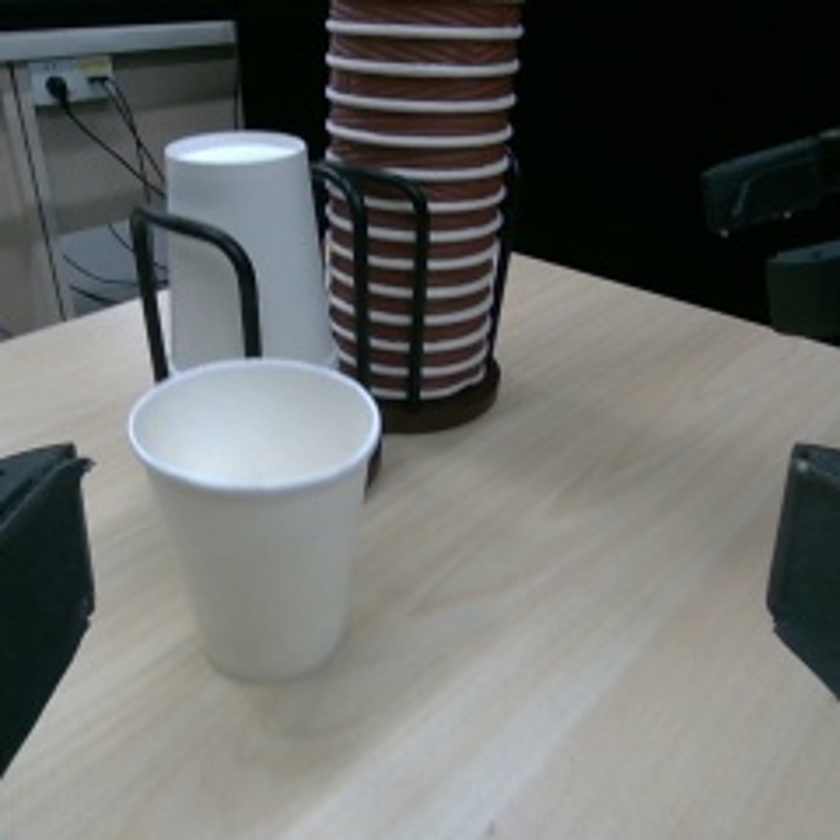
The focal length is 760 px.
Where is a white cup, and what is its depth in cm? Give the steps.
Location: (253, 428)
Edge pixels: (232, 361), (332, 649)
Apparent size = √((332 - 232)² + (649 - 361)²) = 305 px
Physical size ≈ 10.4 cm
Depth = focal length · physical size / apparent size = 760 · 10.4 / 305 = 25.9 cm
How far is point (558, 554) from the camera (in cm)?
31.5
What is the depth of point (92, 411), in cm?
40.4
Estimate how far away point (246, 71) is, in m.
1.44
